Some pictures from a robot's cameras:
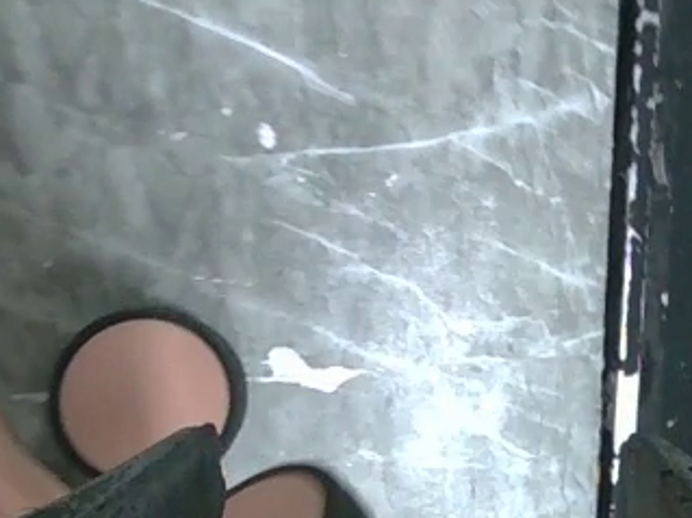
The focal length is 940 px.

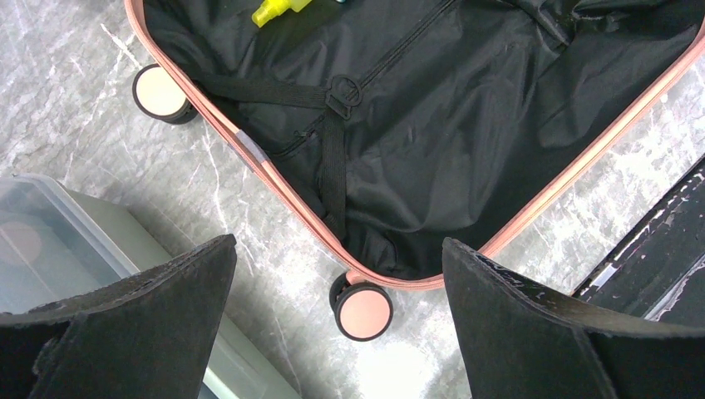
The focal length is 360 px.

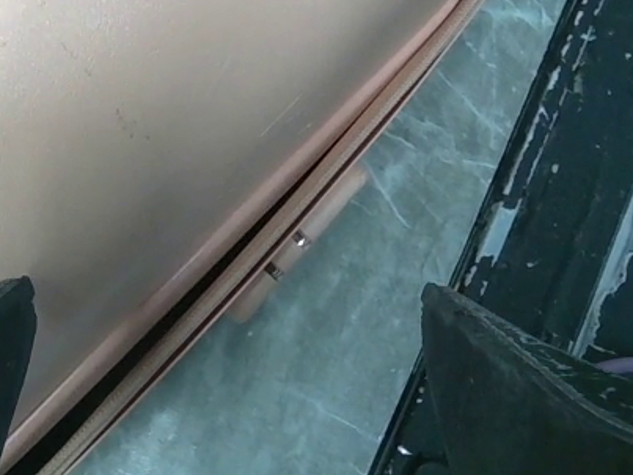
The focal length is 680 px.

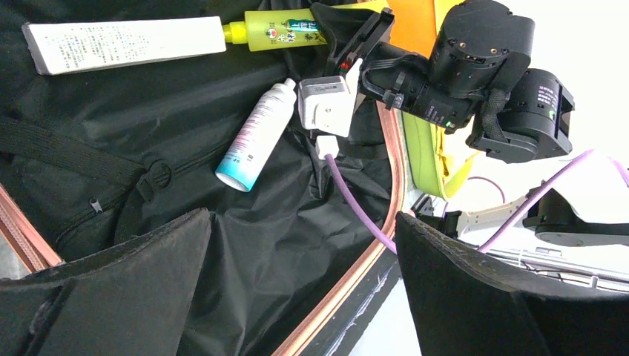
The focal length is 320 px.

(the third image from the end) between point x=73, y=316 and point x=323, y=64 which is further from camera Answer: point x=323, y=64
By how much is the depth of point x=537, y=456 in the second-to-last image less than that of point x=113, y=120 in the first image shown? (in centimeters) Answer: 22.2 centimetres
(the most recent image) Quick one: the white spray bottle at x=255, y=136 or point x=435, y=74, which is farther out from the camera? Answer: the white spray bottle at x=255, y=136
